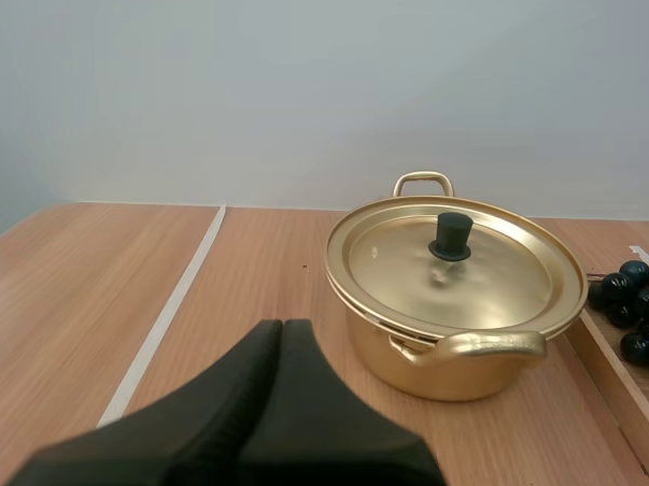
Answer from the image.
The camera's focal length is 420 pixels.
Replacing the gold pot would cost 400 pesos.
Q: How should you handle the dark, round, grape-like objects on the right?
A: I should grip them gently so that I don't squash them.
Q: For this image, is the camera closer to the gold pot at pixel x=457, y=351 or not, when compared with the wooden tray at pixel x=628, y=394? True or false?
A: True
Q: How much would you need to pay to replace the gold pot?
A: Replacing the gold pot would cost 400 pesos.
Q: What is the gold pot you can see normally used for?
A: It is normally used for cooking food such as noodles, soup or stew.
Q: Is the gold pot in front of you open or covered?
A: The gold pot is covered with its lid.
